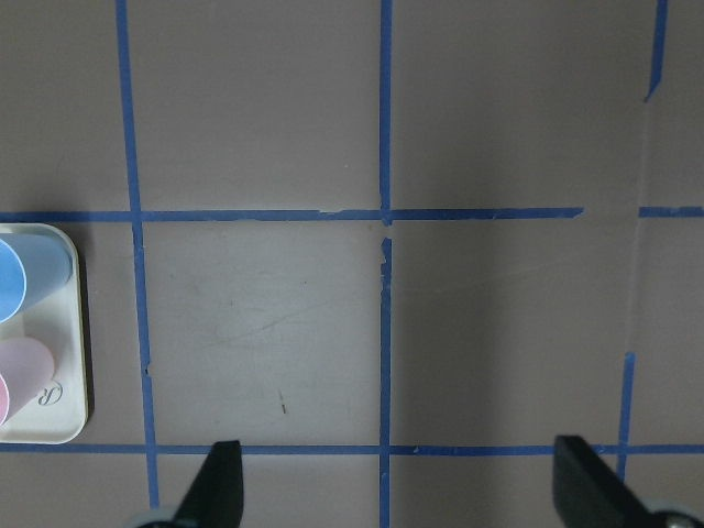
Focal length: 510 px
Q1. How much do the fingers need to go left or right to get in line with the light blue cup at (35,261), in cm?
A1. 29 cm to the left, roughly.

Q2. find the forward offset of the light blue cup at (35,261) from the fingertips along the gripper's axis
Use cm.
A2. About 28 cm.

Q3. From the wrist camera's point of view, how high or low is the light blue cup at (35,261) relative to the gripper's aim, in cm?
A3. 3 cm up relative to the gripper axis.

